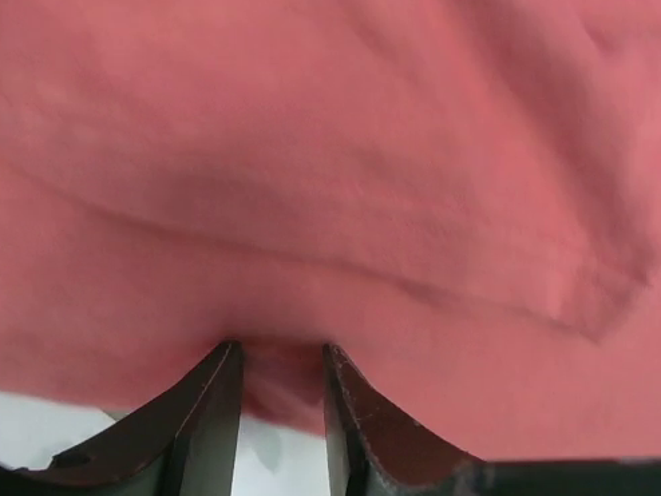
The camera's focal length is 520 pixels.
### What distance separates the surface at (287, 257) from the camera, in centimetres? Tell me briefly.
It's 13.8 cm away.

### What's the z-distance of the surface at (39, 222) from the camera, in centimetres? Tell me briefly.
Close to 12.9 cm.

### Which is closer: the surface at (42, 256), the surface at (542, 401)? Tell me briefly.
The surface at (42, 256), it seems.

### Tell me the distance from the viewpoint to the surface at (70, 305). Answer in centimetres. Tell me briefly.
The camera is 13.7 cm from the surface at (70, 305).

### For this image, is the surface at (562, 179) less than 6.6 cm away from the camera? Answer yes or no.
No.

